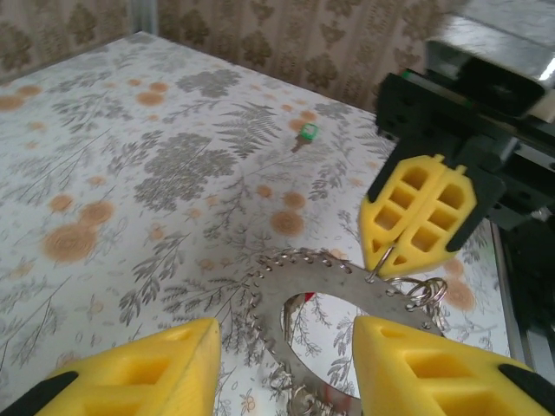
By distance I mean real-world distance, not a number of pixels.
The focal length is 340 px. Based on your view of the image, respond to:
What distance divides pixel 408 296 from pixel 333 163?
34.7 cm

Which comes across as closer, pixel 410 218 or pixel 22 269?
pixel 410 218

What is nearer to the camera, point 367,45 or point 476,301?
point 476,301

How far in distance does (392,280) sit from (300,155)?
342 mm

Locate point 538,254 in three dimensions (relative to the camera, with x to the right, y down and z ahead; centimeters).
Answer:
(30.0, 5.3, 38.8)

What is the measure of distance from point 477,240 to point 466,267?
0.195 feet

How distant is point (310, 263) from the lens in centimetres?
18.6

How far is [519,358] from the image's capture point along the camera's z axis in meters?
0.33

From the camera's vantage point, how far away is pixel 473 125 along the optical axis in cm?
15.8

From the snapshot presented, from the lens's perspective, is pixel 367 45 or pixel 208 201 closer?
pixel 208 201

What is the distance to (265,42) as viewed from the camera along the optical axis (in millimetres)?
674

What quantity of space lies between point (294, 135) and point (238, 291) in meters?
0.29

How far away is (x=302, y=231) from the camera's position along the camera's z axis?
38.8 cm

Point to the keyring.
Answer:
(365,295)

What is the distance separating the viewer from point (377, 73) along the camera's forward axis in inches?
24.90

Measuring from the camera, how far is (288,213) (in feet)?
1.33

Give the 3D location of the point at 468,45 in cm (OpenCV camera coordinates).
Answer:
(5.9, -5.1, 10.5)

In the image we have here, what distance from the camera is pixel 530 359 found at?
328 mm
